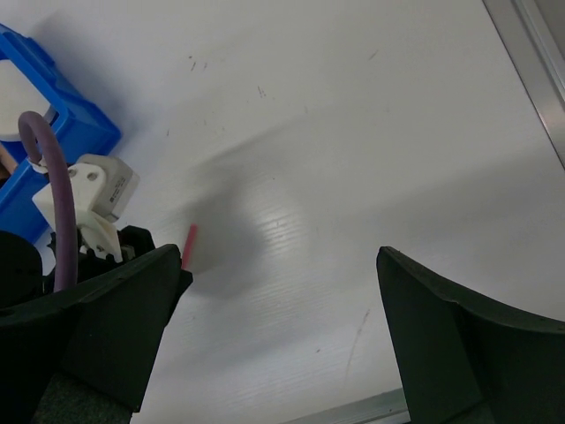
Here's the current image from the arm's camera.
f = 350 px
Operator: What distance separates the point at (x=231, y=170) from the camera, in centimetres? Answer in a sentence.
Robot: The camera is separated from the point at (x=231, y=170) by 37.7 cm.
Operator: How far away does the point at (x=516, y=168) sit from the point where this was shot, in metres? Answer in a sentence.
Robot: The point at (x=516, y=168) appears at a camera distance of 0.322 m.
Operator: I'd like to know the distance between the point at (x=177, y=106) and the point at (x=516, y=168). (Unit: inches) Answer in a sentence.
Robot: The distance of the point at (x=177, y=106) from the point at (x=516, y=168) is about 14.0 in.
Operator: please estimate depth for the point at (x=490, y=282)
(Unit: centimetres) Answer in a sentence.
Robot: Measured from the camera, the point at (x=490, y=282) is 32.5 cm away.
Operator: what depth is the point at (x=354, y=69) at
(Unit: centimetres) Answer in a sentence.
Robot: Looking through the camera, the point at (x=354, y=69) is about 35.3 cm away.
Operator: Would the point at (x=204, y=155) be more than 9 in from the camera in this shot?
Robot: Yes
